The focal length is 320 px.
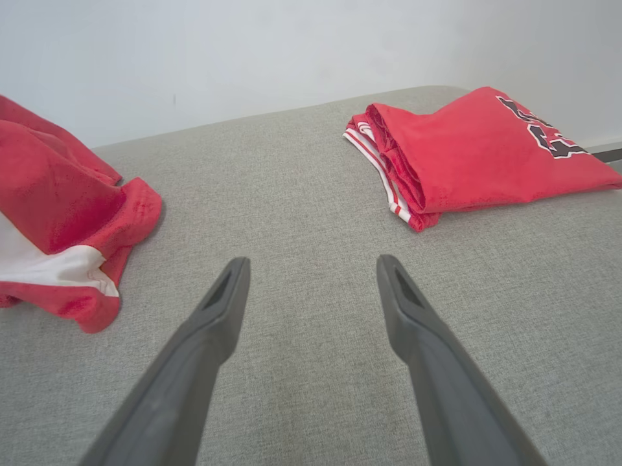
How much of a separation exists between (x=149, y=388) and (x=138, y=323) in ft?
0.586

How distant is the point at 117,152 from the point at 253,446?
1.325ft

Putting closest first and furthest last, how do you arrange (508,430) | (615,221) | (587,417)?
(508,430) → (587,417) → (615,221)

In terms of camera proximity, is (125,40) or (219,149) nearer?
(219,149)

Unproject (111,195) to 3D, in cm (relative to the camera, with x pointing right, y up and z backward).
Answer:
(-15.7, 3.0, -25.6)

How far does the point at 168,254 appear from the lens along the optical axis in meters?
0.254

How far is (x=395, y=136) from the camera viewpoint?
0.898ft

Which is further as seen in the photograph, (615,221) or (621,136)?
(621,136)

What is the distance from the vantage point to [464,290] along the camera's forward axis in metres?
0.205

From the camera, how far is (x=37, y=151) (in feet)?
0.687

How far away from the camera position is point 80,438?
171mm

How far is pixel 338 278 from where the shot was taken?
22.2 centimetres

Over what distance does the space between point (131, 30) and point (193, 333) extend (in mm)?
623

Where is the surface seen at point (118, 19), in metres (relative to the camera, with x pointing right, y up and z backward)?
(-0.300, 0.334, -0.516)

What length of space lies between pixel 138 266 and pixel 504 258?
27.5 centimetres

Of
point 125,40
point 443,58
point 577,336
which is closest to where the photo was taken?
point 577,336

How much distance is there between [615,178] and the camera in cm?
25.8

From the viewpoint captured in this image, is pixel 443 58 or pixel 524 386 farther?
pixel 443 58

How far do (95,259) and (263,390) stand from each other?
14.9cm

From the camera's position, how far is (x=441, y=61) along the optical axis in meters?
0.611

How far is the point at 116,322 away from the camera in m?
0.217

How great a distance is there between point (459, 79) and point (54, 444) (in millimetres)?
775

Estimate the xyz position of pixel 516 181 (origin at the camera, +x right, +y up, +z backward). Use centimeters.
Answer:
(16.8, 4.2, -25.1)
